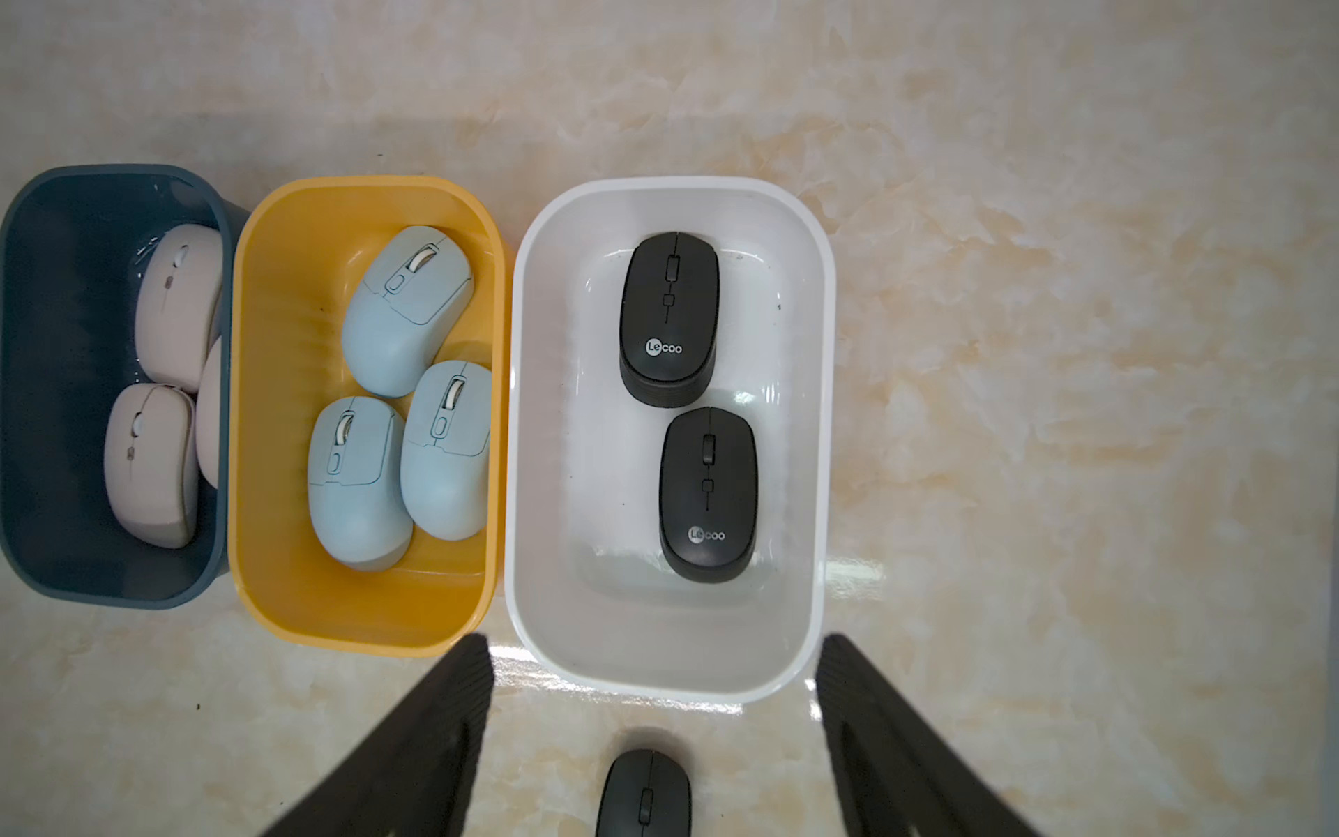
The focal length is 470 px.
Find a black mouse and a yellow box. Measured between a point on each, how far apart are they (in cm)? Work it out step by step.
Black mouse: at (671, 286), depth ≈ 27.4 cm
Yellow box: at (323, 224), depth ≈ 29.1 cm
Difference in the image plane ≈ 22.0 cm
Depth difference = 29.1 - 27.4 = 1.7 cm
Distance = sqrt(difference in the image plane^2 + depth difference^2) = sqrt(22.0^2 + 1.7^2) = 22.1 cm
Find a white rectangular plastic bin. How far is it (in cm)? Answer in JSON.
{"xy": [630, 629], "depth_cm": 28.7}
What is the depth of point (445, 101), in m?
0.321
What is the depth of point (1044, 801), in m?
0.276
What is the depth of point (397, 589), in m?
0.313
